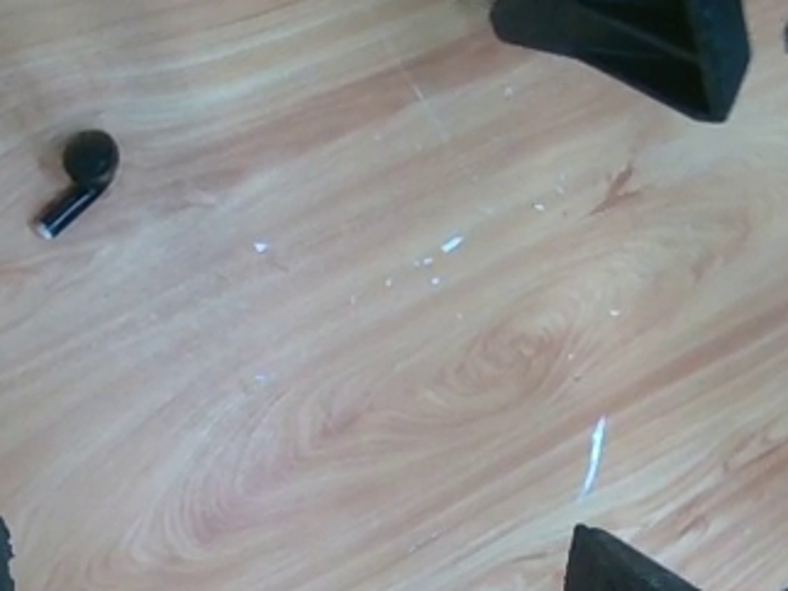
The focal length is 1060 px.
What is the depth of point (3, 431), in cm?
29.5
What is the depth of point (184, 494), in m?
0.325
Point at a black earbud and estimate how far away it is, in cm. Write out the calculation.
Location: (91, 150)
Edges: (65, 228), (100, 132)
Apparent size = √((100 − 65)² + (228 − 132)²) = 102 px
Real size ≈ 2.7 cm
Depth = focal length × real size ÷ apparent size = 1060 × 2.7 ÷ 102 = 28.1 cm
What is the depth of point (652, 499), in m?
0.420
